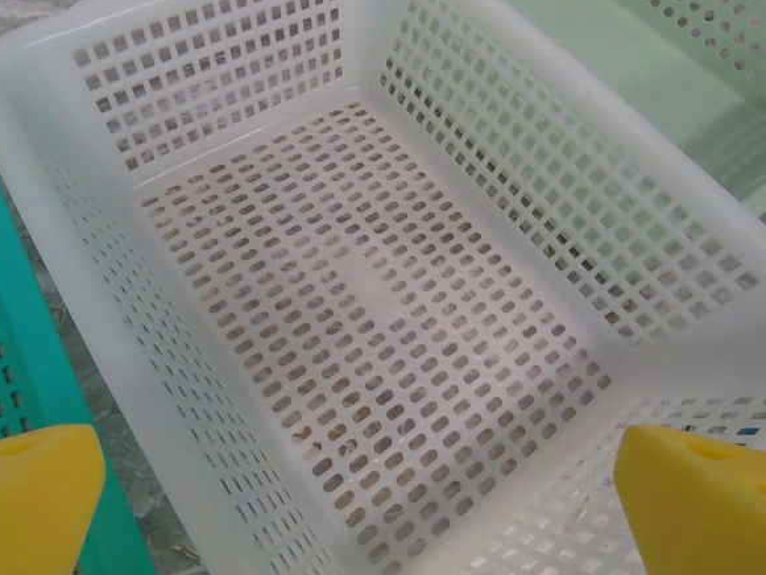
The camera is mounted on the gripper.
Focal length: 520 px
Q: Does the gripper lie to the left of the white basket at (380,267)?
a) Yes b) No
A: a)
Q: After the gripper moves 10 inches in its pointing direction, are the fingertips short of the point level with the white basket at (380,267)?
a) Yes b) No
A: b)
